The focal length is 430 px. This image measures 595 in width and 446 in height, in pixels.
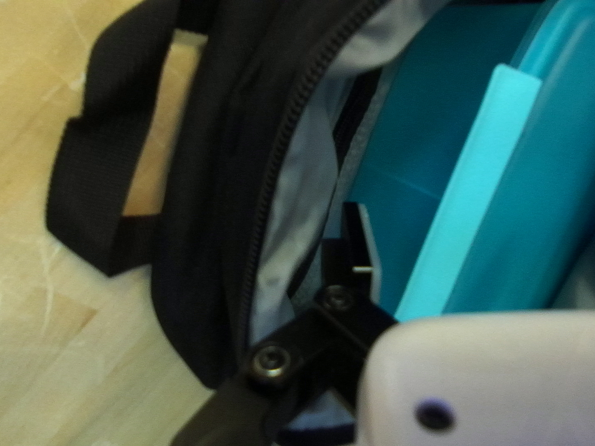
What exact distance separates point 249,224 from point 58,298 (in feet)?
0.33

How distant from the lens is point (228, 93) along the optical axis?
16.7cm

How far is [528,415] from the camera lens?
0.07 m

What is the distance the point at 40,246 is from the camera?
0.17m

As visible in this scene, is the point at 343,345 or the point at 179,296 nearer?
the point at 343,345

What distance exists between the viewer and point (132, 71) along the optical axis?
0.15m

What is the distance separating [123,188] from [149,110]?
0.03m

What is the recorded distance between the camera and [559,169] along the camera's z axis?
0.17 m

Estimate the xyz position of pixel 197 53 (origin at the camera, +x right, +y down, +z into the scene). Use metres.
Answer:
(-0.040, -0.067, 0.172)

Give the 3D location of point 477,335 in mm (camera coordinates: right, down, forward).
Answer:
(36, 22, 85)

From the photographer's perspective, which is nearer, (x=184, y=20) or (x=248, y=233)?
(x=248, y=233)

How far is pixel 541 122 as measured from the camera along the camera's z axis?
0.529ft

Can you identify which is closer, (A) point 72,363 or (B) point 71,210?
(B) point 71,210

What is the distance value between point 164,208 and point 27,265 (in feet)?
0.18

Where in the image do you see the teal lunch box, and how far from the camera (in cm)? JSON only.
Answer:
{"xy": [554, 190], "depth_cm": 17.7}

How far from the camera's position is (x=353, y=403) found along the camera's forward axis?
0.11 metres

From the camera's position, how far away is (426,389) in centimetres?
7.5

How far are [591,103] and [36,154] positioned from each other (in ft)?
0.69
